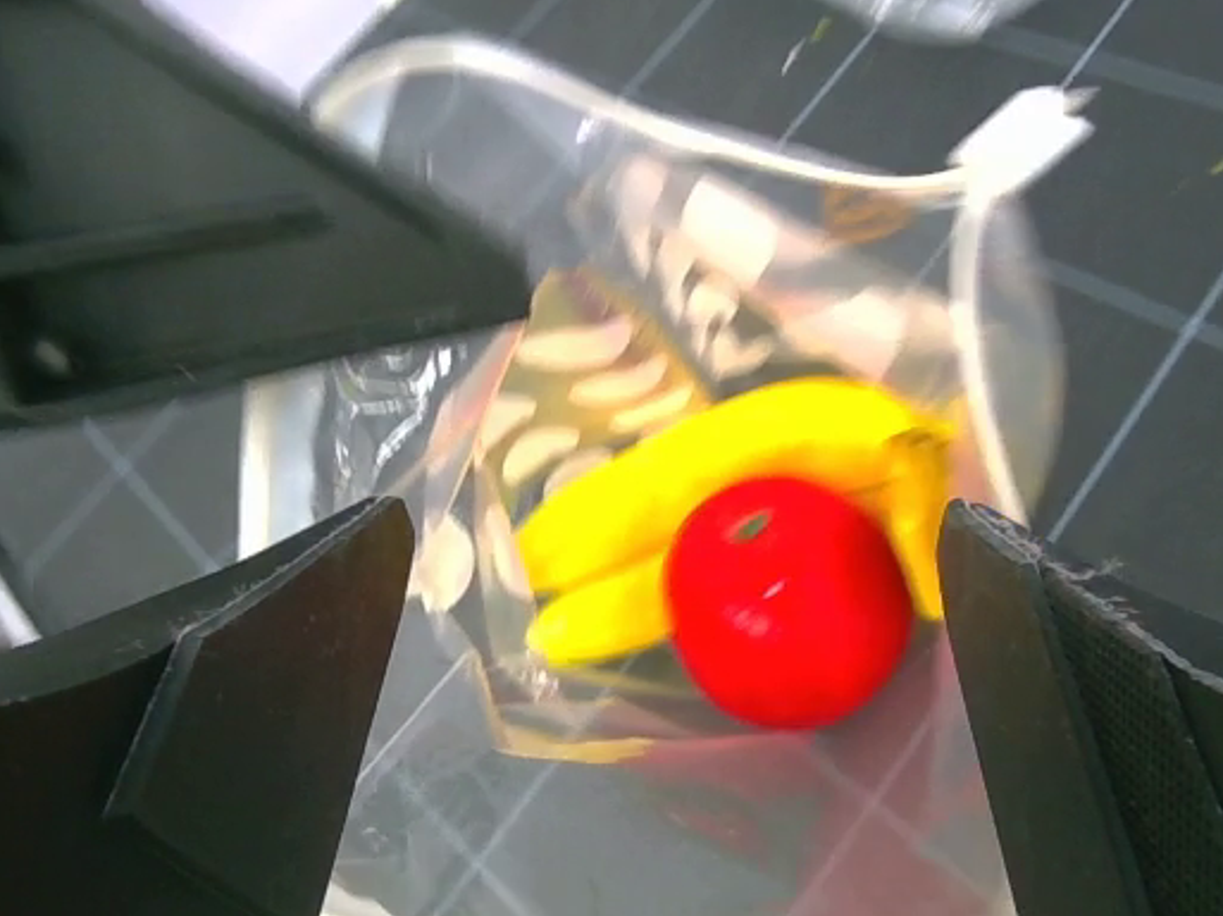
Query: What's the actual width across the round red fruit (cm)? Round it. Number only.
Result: 7
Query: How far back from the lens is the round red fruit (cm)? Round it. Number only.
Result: 27
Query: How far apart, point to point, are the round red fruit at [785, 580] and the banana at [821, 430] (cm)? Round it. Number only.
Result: 5
